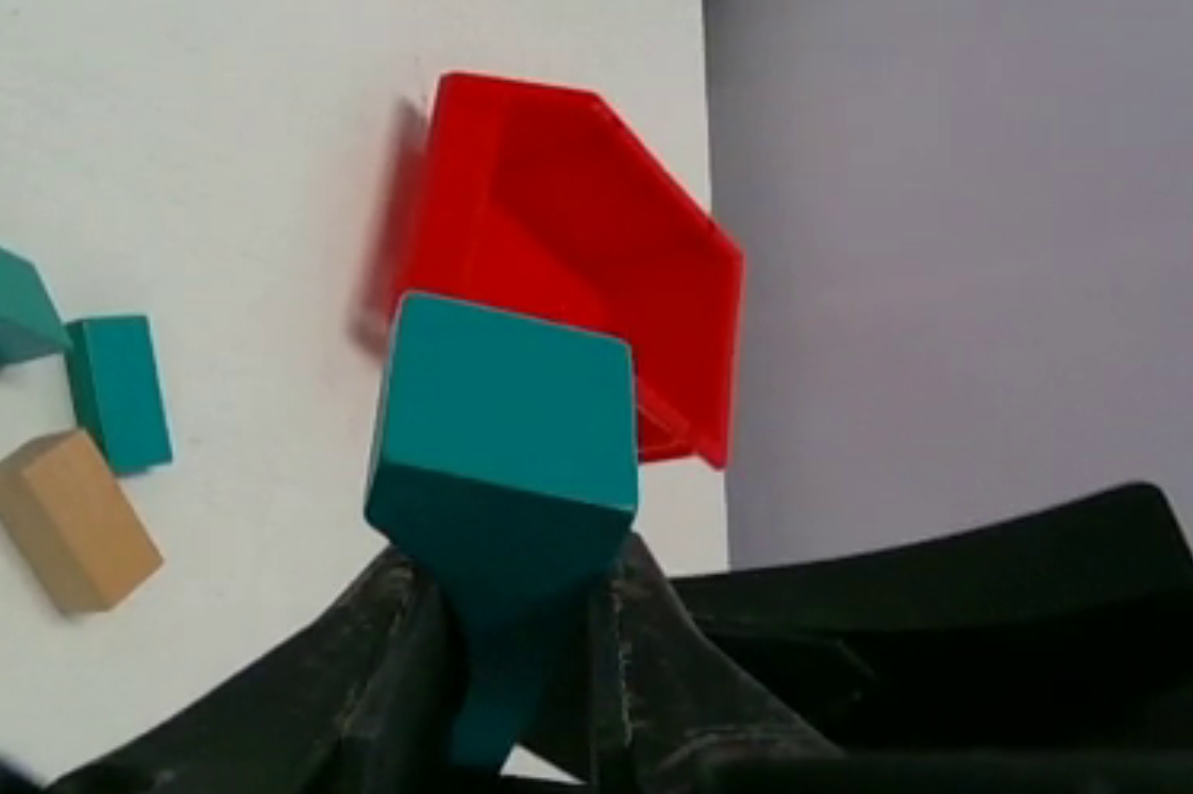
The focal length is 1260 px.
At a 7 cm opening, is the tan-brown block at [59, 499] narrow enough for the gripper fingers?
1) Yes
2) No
1

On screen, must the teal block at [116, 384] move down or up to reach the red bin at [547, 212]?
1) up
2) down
1

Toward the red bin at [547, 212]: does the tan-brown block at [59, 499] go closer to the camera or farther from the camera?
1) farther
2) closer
1

